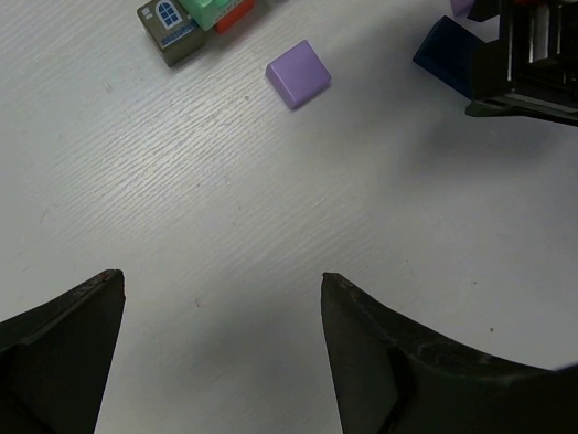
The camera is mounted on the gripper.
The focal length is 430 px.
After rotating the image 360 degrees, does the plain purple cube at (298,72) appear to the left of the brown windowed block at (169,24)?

No.

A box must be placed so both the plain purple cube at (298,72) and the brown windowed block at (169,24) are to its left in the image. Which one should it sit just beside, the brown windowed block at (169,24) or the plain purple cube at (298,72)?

The plain purple cube.

